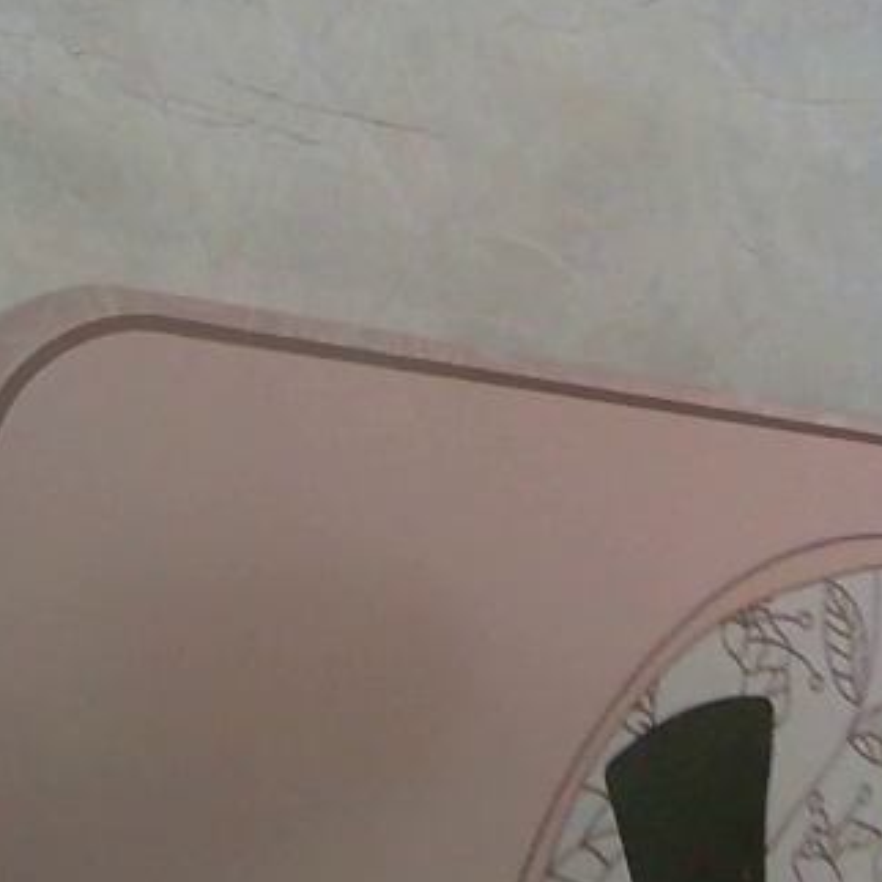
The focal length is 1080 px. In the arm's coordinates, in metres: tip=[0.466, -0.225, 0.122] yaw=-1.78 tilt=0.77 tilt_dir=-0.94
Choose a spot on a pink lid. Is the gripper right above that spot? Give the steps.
Pink lid: at (335, 639)
Going straight down, the gripper lands at: (309, 741)
Gap right in the picture ~ 0.003 m
Gap up in the picture ~ 0.010 m
Picture right, in the arm's axes = (cos(yaw), sin(yaw)) = (cos(-1.78), sin(-1.78)) = (-0.208, -0.978)
Picture up, in the arm's axes = (-sin(yaw), cos(yaw)) = (0.978, -0.208)
Move = gap right * picture right + gap up * picture up = 0.003 * (-0.208, -0.978) + 0.010 * (0.978, -0.208) = (0.009, -0.005) m
Target = tip + move = (0.466, -0.225) + (0.009, -0.005) = (0.475, -0.230) m
Length of the move = sqrt(0.009**2 + (-0.005)**2) = 0.010 m
Lined up (within 0.02 m)? 0.010 < 0.02, so yes
